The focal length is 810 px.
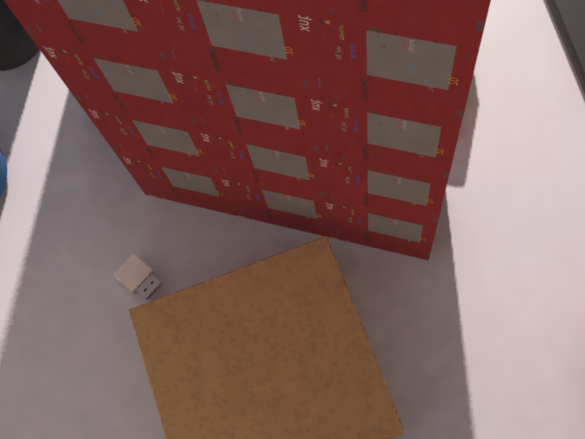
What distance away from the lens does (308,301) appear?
0.46 m

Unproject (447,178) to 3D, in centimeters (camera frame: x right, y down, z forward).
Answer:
(7.0, -1.8, 37.2)

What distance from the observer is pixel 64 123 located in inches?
21.73

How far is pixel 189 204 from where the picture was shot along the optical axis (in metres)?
0.52

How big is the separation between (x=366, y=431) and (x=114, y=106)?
0.21m

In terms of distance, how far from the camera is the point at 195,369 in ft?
1.47

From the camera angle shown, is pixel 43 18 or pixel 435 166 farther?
pixel 435 166

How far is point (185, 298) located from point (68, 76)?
5.82 inches

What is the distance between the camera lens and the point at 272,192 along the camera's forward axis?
45.6 centimetres

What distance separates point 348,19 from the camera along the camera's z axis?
270mm

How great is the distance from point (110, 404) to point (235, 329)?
0.319 ft

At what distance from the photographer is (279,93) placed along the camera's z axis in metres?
0.34

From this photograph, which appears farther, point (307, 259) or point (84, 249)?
point (84, 249)

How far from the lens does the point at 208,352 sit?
1.480ft

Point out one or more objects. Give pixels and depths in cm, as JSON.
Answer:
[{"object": "box", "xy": [265, 354], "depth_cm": 44.8}, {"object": "plug", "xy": [137, 277], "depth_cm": 50.1}]

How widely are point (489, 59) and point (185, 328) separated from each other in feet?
0.87

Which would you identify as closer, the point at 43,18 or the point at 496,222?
the point at 43,18

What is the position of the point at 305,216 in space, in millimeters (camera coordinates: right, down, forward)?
(7, -2, 480)
